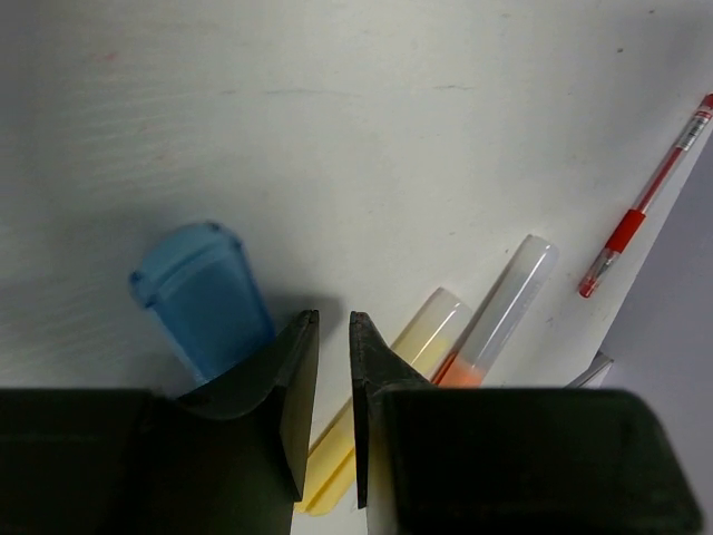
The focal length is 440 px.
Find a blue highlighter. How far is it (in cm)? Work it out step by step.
Location: (201, 295)
Endpoints: (166, 328), (249, 264)
Apparent size = √((249 − 166)² + (328 − 264)²) = 105 px
Real size ≈ 2.7 cm
Depth = focal length × real size / apparent size = 440 × 2.7 / 105 = 11.3 cm
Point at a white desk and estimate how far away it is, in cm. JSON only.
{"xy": [334, 112], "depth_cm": 11.6}
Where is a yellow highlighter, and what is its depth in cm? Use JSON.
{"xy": [429, 326], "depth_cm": 18.8}
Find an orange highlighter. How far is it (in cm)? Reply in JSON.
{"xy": [507, 295], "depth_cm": 22.1}
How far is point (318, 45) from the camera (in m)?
0.104
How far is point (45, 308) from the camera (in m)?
0.095
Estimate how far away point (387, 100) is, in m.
0.124
